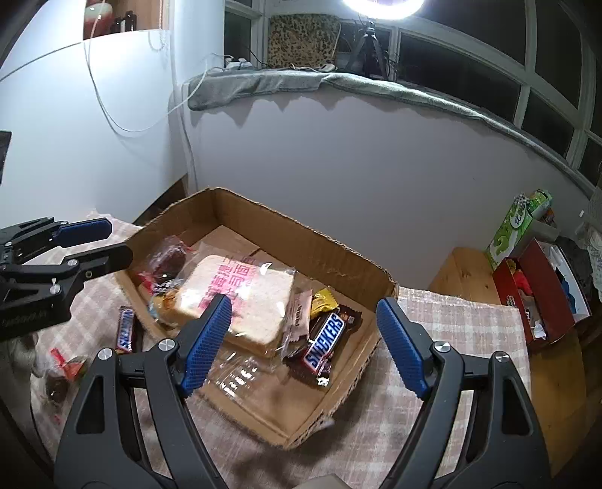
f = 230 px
Q: Which is more close to camera, the spot at (380,107) or the yellow wrapper seen at (322,299)?
A: The yellow wrapper seen at (322,299).
Q: does the wrapped bread slab seen at (241,297) exceed 10 cm in distance from the camera
A: Yep.
Q: does the camera sit more than 30 cm from the open cardboard box seen at (301,233)
A: Nope.
Q: Is the spot at (426,188) nearer to the camera than the spot at (310,337), or the other way round?
A: The spot at (310,337).
Q: If I'm looking through this camera, how far away is the spot at (320,402)?
A: Approximately 16.0 cm.
